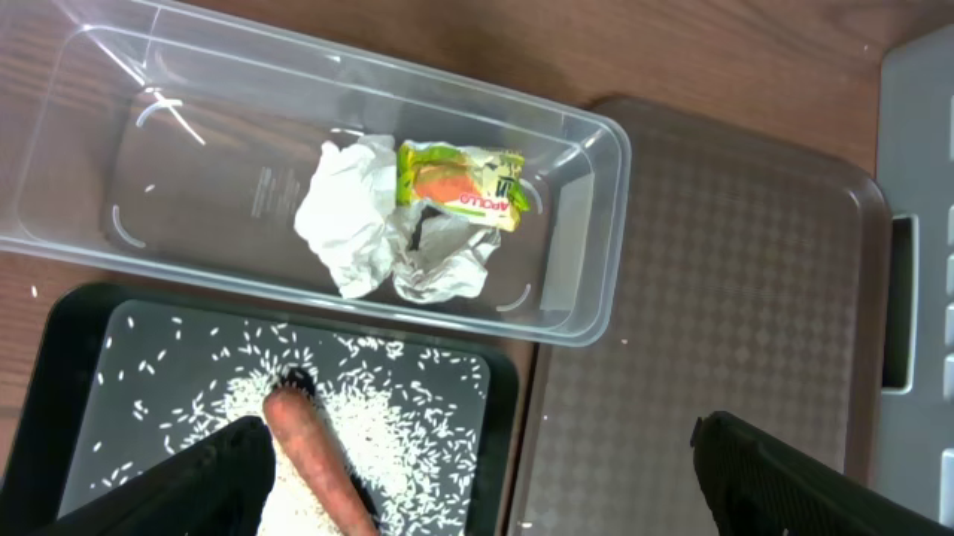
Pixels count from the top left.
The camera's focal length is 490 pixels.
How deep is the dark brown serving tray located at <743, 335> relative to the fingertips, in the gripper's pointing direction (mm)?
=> Roughly 259 mm.
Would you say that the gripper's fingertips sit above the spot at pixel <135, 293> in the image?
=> Nope.
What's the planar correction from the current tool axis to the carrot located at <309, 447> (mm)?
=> Left: 104 mm / down: 155 mm.
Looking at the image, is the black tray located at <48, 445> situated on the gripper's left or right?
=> Left.
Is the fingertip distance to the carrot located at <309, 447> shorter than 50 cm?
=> Yep.
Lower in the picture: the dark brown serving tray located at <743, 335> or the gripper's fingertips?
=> The gripper's fingertips.
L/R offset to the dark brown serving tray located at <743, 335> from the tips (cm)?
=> Right: 21 cm.
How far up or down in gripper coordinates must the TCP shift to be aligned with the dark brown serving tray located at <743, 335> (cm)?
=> Down: 15 cm.
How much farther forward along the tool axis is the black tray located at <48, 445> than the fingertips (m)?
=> Roughly 0.13 m.
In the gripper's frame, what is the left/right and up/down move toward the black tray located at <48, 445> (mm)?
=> Left: 252 mm / down: 144 mm.
